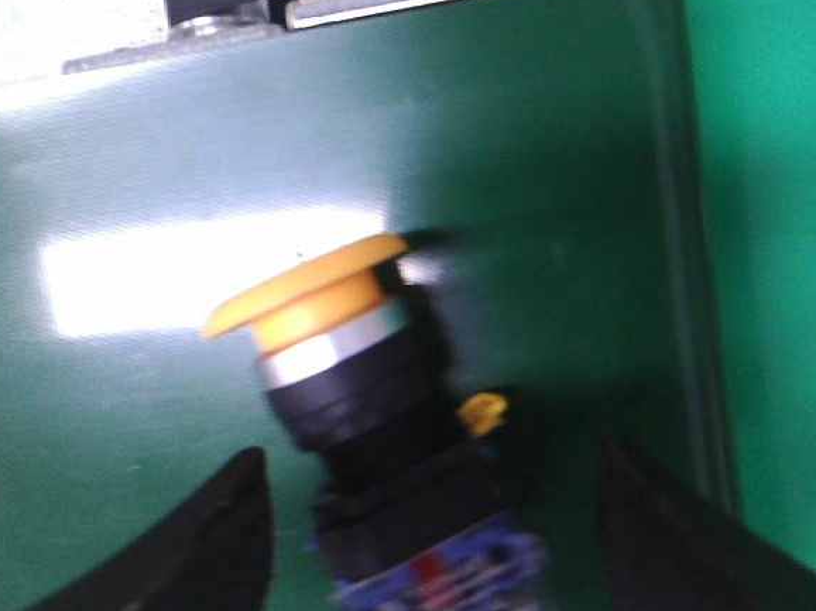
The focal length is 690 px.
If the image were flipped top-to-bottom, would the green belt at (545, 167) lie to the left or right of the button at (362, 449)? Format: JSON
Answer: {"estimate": "right"}
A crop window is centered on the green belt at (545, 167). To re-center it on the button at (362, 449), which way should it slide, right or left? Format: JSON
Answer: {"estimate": "left"}
